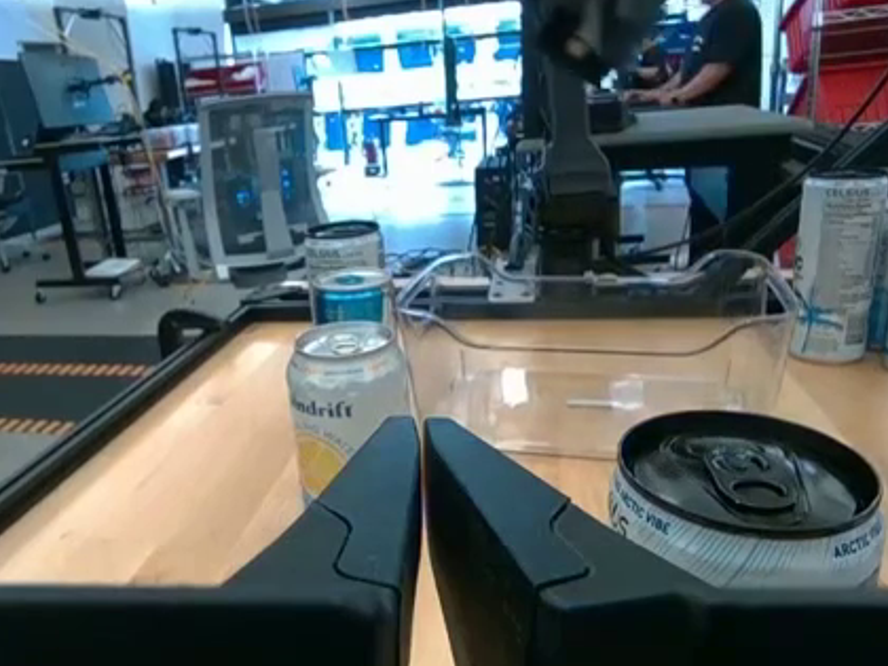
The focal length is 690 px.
The arm brings its fingertips to the black-topped can at (747, 497) by translating the gripper 6.8 cm right, 2.6 cm down and 2.3 cm forward.
Along the tool axis, the lemon can at (347, 366) sits beyond the tool tip by 22.4 cm.
From the hand's current position, the lemon can at (347, 366) is to the left.
